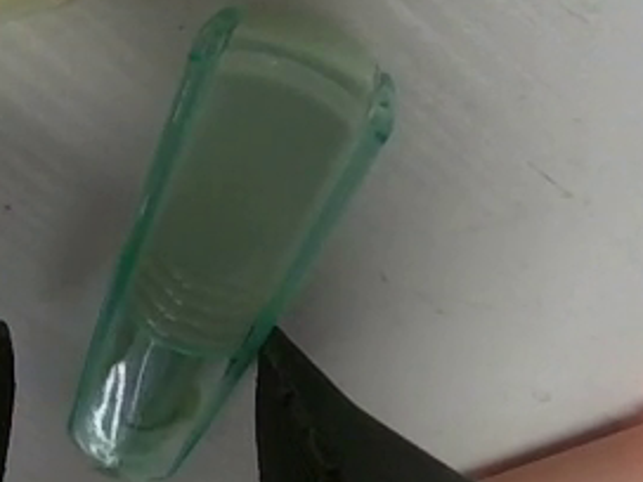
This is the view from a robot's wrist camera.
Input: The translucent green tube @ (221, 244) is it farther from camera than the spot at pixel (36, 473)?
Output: no
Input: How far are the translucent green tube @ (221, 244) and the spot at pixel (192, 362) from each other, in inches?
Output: Estimated: 0.9in.
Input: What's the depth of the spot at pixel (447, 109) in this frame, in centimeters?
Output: Depth: 12.6cm.
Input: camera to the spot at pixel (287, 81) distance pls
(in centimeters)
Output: Its depth is about 11.6cm.
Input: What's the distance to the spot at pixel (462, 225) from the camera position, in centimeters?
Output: Roughly 13.6cm from the viewpoint.
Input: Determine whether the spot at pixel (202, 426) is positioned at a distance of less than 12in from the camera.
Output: yes
